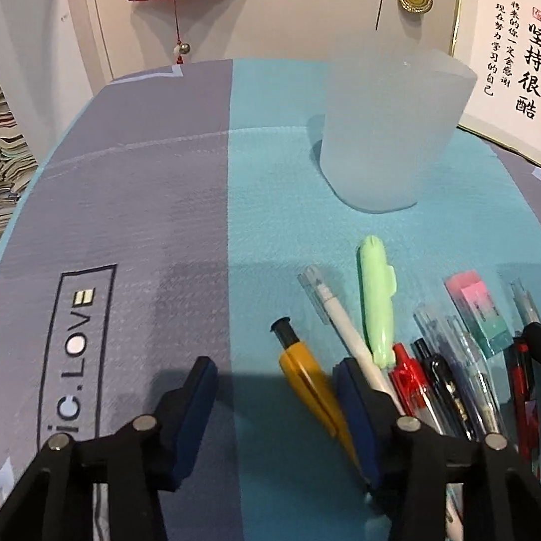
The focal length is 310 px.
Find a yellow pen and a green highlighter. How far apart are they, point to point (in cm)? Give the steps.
Yellow pen: at (300, 368), depth ≈ 12.1 cm
Green highlighter: at (378, 275), depth ≈ 13.9 cm
Difference across the image ≈ 5.4 cm
Depth difference = 13.9 − 12.1 = 1.8 cm
Distance = √(difference across the image² + depth difference²) = √(5.4² + 1.8²) = 5.7 cm
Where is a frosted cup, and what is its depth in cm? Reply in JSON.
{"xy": [394, 105], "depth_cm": 11.2}
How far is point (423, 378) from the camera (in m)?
0.12
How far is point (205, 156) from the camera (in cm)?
19.4
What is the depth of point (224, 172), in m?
0.19
